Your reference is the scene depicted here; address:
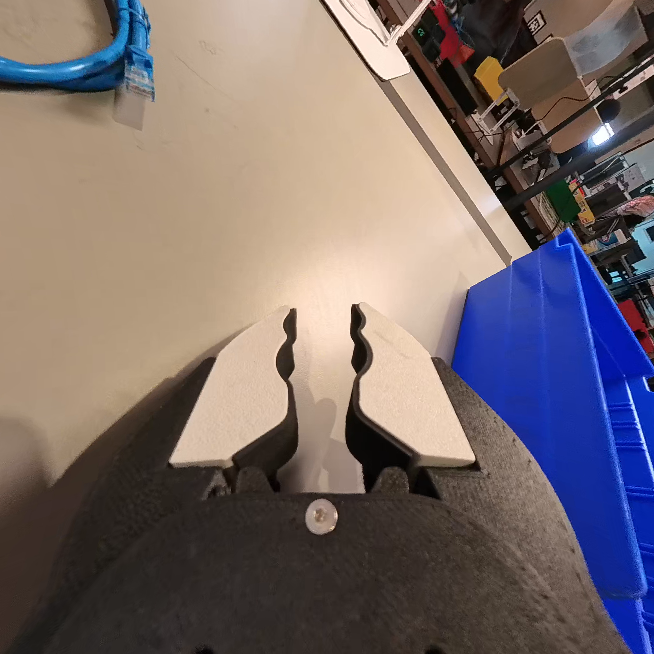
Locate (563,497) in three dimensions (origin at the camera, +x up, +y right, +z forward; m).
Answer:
(-0.075, 0.104, 0.121)

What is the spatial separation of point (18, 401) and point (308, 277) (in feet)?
0.475

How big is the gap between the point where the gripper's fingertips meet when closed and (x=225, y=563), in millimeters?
112

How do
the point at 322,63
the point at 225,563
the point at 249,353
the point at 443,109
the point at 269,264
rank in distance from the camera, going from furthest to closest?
1. the point at 443,109
2. the point at 322,63
3. the point at 269,264
4. the point at 249,353
5. the point at 225,563

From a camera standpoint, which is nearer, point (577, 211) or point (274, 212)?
point (274, 212)

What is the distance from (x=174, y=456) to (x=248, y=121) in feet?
0.742

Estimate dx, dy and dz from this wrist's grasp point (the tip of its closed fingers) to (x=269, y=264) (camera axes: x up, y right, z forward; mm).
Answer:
(31, -35, 27)

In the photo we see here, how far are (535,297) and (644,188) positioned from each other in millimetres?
7697

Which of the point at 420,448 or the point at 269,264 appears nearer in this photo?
the point at 420,448

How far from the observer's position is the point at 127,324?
4.63 inches

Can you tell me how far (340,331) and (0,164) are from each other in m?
0.174

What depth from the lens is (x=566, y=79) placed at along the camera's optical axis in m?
1.266

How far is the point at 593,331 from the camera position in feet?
0.999

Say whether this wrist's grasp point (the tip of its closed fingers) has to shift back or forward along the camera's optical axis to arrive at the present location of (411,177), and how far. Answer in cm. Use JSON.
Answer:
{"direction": "forward", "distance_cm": 19.3}

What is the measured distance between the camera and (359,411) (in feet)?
0.243

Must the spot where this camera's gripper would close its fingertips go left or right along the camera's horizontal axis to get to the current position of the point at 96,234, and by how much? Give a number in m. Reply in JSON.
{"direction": "left", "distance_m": 0.101}

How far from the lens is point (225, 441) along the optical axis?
0.067m

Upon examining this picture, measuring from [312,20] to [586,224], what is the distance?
2.127 metres

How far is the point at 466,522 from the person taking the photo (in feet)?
0.161

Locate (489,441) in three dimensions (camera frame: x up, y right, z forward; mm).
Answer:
(-28, 40, 67)

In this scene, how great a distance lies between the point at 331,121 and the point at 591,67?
1777 millimetres

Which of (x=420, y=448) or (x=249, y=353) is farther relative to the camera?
(x=249, y=353)

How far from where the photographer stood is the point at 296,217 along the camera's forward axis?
199 mm

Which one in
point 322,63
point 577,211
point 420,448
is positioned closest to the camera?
point 420,448

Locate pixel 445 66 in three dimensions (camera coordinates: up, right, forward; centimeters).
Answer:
(118.5, 53.9, 124.7)

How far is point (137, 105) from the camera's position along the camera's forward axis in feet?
0.499

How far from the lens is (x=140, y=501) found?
0.056m
